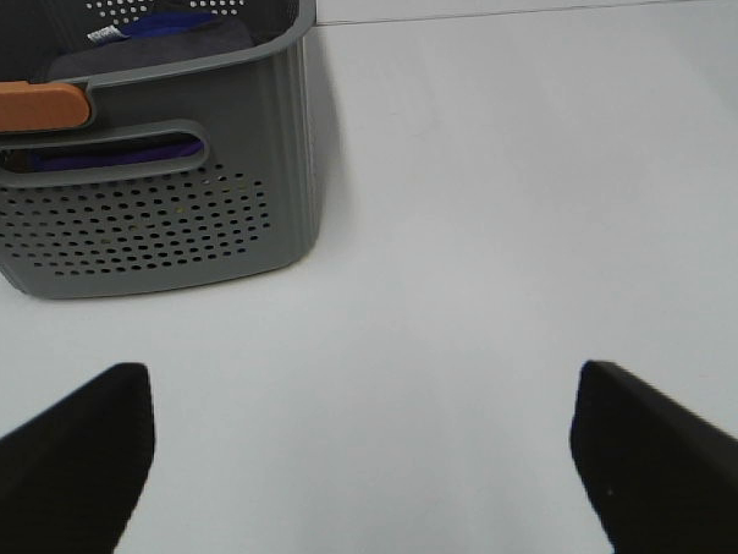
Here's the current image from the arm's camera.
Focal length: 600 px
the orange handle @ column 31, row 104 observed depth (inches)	11.0
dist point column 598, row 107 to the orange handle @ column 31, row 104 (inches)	18.1
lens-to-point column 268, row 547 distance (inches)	13.2
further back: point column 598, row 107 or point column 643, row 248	point column 598, row 107
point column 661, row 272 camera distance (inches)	17.1
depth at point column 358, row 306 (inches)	16.6
